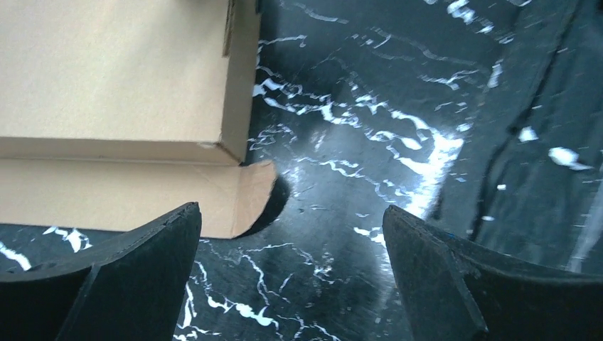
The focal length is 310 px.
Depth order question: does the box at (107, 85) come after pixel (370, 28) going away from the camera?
No
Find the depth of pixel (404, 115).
Close to 251 millimetres.
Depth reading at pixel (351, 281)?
Somewhere near 232 millimetres.
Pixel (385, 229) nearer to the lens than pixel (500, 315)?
No
